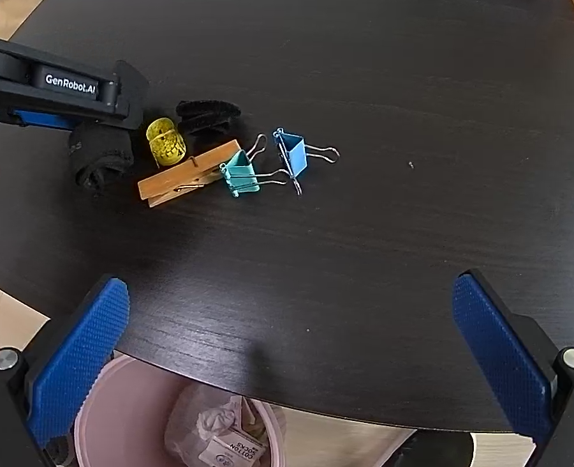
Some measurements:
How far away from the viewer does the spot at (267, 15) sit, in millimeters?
About 269 millimeters.
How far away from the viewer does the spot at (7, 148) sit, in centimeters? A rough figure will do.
Looks like 25 centimeters.
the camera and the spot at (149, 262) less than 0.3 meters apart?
yes
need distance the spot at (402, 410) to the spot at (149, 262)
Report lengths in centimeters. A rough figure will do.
roughly 14 centimeters
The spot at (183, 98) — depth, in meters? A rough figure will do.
Roughly 0.24 meters from the viewpoint.
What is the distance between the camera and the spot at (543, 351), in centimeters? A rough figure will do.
7 centimeters from the camera.
